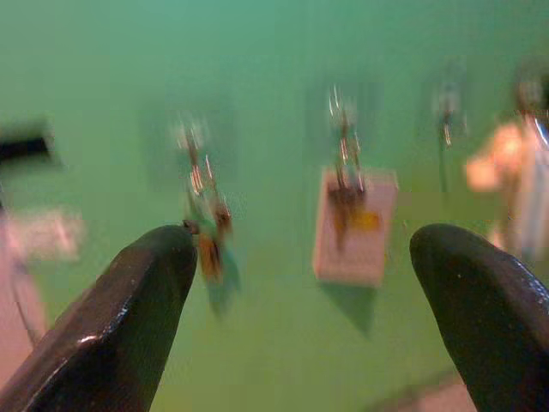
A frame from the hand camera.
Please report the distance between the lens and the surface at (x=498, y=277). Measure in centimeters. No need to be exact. around 7 cm
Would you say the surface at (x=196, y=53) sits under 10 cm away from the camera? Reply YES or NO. NO
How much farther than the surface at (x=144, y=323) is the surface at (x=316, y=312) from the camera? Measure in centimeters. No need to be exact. around 22 cm
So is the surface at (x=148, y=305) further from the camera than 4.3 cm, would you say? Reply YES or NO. YES
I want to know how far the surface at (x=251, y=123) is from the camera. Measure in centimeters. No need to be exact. around 22 cm
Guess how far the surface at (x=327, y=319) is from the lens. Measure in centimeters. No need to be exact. around 30 cm
